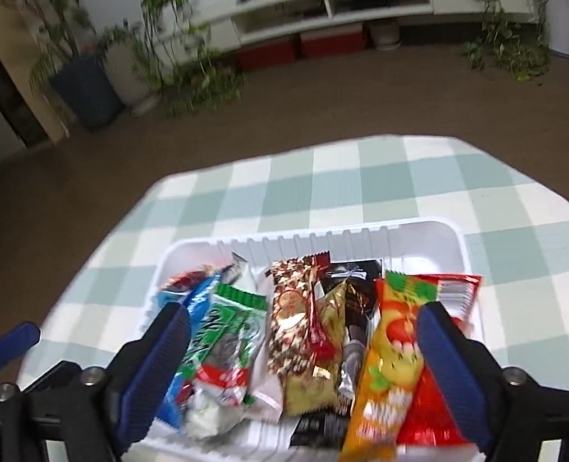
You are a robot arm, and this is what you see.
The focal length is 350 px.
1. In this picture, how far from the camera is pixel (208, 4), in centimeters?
Around 180.0 cm
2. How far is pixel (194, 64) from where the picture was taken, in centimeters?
Around 193.5 cm
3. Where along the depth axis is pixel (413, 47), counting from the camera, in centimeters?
Around 166.0 cm
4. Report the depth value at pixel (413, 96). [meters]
Around 1.354 m
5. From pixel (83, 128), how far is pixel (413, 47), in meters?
Around 2.591 m
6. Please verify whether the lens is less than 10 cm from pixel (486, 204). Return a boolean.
False
